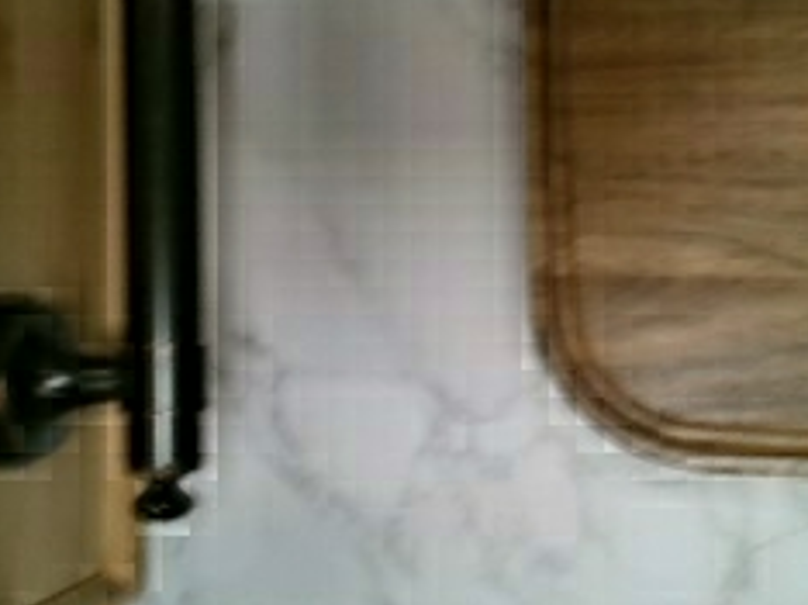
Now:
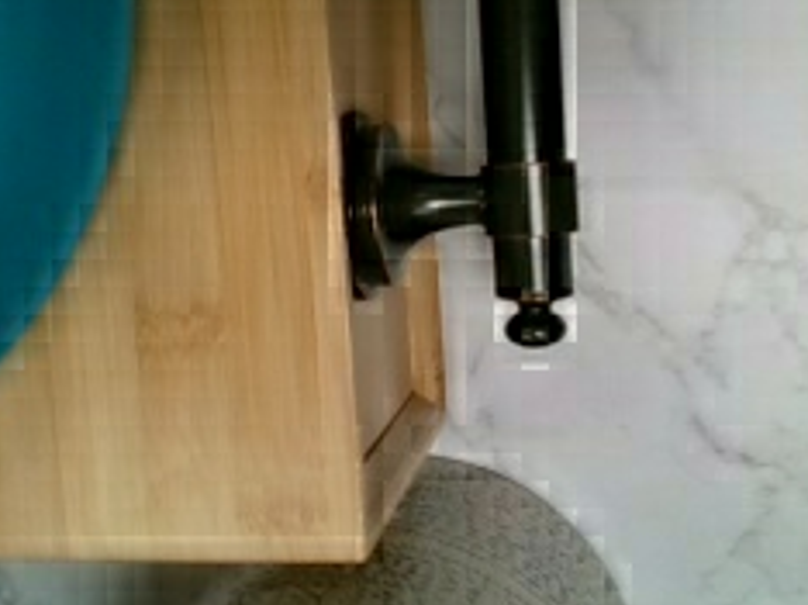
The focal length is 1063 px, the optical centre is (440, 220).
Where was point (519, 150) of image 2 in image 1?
[149, 333]
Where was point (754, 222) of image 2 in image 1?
[438, 415]
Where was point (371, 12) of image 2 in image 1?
[63, 208]
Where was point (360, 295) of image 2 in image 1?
out of view
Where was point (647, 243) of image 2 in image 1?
[342, 432]
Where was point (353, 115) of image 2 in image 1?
[3, 299]
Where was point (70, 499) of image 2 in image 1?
out of view
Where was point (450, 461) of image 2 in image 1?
out of view
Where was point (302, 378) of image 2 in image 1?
out of view
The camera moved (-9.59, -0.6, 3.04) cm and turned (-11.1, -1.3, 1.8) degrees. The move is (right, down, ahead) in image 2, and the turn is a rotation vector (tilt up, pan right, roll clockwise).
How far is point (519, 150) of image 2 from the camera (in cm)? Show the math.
Same point in image 1: (149, 333)
Lens distortion: small
Corrected for the turn = (149, 333) rotated by (11.1, 1.3, -1.8) degrees = (176, 135)
Disparity in x = 176 - 519 = -343 px
Pixels from centre = 176 - 440 = -264 px
Depth = (focal length · move right - pixels from centre · move ahead) / disparity = (1063 · (-9.59) - (-264) · 3.04) / (-343) = (-10194.17 - (-802.56)) / (-343) = -9391.61 / (-343) = 27.4 cm
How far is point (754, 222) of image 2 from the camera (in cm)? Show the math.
Same point in image 1: (438, 415)
Lens distortion: small
Corrected for the turn = (438, 415) rotated by (11.1, 1.3, -1.8) degrees = (465, 207)
Disparity in x = 465 - 754 = -289 px
Pixels from centre = 465 - 440 = 25 px
Depth = (focal length · move right - pixels from centre · move ahead) / disparity = (1063 · (-9.59) - 25 · 3.04) / (-289) = (-10194.17 - 76) / (-289) = -10270.17 / (-289) = 35.5 cm
